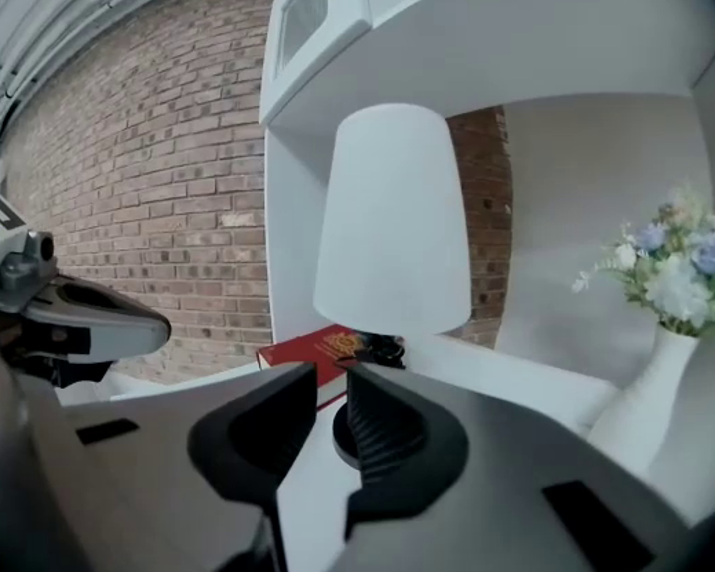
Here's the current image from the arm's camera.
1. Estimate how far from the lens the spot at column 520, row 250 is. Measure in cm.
Approximately 68.5 cm.
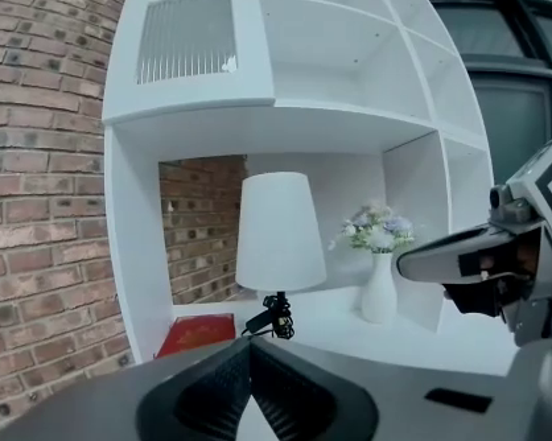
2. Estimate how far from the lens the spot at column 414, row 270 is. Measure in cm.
Approximately 16.1 cm.
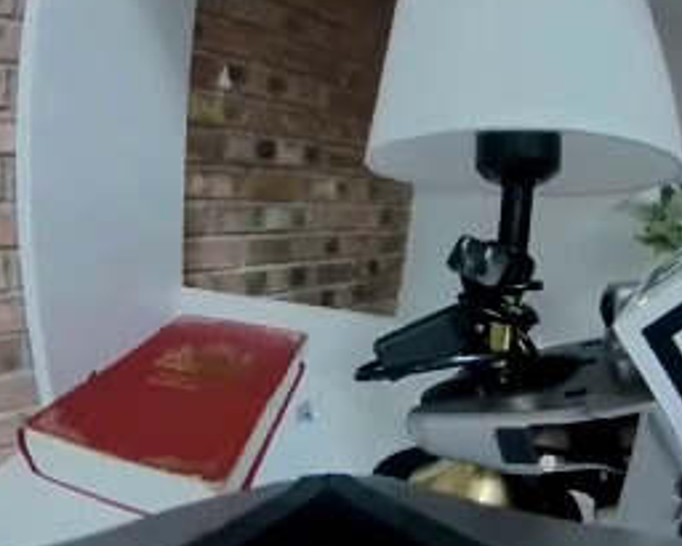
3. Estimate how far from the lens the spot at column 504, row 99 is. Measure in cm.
Approximately 12.6 cm.
